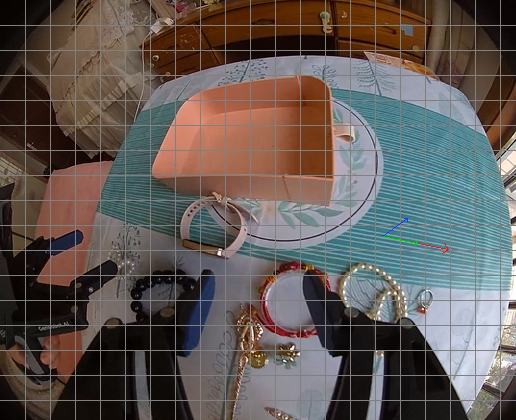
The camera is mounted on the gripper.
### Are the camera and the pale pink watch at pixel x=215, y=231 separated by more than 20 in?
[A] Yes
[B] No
[B]

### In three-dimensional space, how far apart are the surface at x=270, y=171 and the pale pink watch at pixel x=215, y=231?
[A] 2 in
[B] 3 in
[B]

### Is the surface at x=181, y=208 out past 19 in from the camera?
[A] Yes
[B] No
[B]

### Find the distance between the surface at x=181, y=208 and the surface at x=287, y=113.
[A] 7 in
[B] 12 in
[A]

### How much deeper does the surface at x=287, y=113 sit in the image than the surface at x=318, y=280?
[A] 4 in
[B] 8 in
[A]

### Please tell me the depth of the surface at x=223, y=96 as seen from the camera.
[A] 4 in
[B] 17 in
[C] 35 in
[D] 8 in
[D]

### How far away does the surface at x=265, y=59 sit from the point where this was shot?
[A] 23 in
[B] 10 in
[B]

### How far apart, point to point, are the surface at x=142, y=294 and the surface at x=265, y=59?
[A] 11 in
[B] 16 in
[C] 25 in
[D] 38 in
[B]

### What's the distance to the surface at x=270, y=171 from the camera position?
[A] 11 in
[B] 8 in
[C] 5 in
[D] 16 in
[B]

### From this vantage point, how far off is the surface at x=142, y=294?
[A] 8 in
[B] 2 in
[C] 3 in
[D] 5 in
[A]

